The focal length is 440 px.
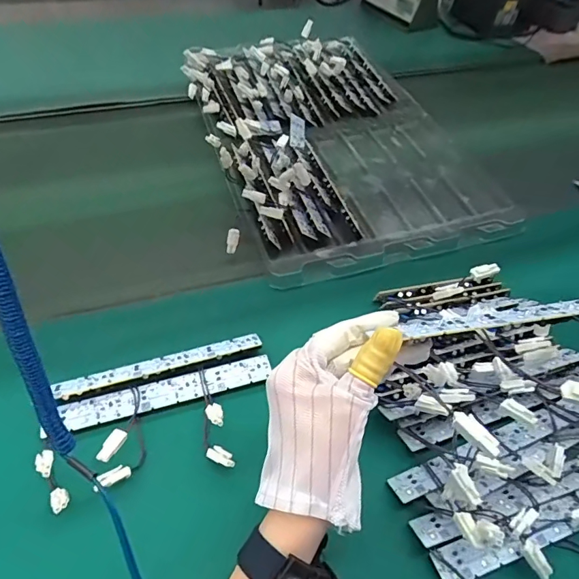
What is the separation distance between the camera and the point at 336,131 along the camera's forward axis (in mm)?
656

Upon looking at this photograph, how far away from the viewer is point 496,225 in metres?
0.511

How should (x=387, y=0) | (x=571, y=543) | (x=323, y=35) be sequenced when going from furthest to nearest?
1. (x=323, y=35)
2. (x=387, y=0)
3. (x=571, y=543)

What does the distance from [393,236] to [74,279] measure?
34.6cm

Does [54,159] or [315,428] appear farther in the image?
[54,159]

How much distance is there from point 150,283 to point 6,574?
0.269 meters

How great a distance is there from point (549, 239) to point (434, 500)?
0.334 metres

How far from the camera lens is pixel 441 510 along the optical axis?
0.329m

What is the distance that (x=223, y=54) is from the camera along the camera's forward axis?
28.32 inches

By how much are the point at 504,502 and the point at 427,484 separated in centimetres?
5.9

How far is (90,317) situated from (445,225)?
0.404 meters

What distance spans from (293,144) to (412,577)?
1.677 ft

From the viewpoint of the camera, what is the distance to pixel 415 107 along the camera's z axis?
2.199 feet

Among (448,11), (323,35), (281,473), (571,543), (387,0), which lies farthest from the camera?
(323,35)

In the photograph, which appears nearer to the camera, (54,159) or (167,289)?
(167,289)

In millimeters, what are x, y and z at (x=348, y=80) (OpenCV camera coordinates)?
(97, -344, 724)

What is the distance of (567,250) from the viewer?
20.02 inches

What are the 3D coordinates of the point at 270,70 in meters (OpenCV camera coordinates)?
(-0.030, -0.349, 0.701)

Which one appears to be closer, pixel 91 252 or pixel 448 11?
pixel 91 252

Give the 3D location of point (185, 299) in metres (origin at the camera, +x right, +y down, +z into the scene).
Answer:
(-0.111, 0.011, 0.467)

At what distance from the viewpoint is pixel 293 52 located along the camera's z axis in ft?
2.502

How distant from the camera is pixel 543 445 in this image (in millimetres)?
364

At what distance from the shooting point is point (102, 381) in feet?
1.231
